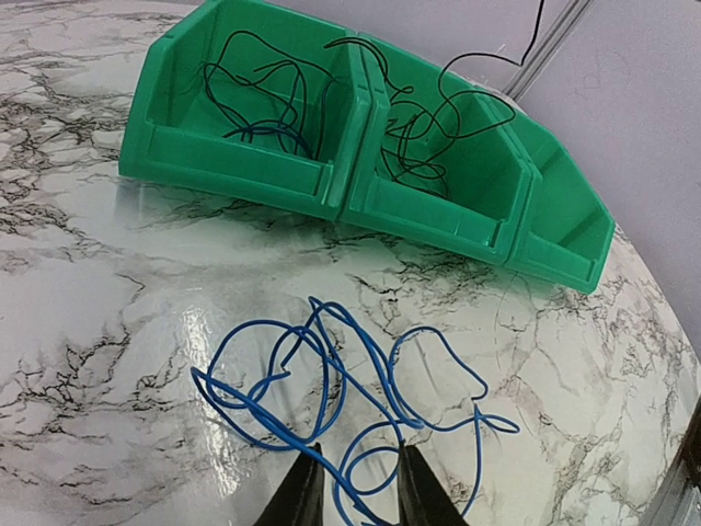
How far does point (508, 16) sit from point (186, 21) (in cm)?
68.1

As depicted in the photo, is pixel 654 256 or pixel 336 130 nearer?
pixel 336 130

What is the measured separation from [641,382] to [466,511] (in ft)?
0.899

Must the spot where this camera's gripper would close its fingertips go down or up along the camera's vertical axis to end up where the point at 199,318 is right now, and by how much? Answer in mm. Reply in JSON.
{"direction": "up", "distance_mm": 31}

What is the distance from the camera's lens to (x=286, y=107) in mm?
288

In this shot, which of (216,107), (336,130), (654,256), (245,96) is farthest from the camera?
(654,256)

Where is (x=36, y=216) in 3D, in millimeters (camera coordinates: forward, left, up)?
(145, 172, 29)

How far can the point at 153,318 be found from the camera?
0.150 m

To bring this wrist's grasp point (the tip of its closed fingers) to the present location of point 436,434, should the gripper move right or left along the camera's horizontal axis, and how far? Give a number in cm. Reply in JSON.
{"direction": "right", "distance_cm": 4.0}

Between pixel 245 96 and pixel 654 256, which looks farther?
pixel 654 256

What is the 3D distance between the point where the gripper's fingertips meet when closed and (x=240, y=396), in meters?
0.071

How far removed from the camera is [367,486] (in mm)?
146

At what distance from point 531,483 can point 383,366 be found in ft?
0.386

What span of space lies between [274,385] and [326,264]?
0.079m

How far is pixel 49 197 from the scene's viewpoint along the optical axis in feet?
0.507

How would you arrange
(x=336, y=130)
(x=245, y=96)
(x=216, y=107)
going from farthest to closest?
(x=245, y=96) > (x=216, y=107) > (x=336, y=130)

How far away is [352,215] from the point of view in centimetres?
19.6

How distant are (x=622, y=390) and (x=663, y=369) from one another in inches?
5.64

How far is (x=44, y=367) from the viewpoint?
11.3 cm

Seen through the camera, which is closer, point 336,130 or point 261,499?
point 261,499

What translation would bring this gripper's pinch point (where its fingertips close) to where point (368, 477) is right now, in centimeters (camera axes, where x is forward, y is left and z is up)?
(5.5, -0.4, -4.0)

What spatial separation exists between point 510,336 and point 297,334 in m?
0.153

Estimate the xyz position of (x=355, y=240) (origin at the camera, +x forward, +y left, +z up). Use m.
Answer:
(0.233, 0.001, 0.019)

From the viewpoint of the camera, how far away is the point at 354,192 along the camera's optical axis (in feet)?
0.627

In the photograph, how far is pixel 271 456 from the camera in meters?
0.138

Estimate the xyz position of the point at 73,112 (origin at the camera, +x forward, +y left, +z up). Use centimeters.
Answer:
(19.5, 20.3, 11.3)

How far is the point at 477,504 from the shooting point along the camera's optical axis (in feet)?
0.518
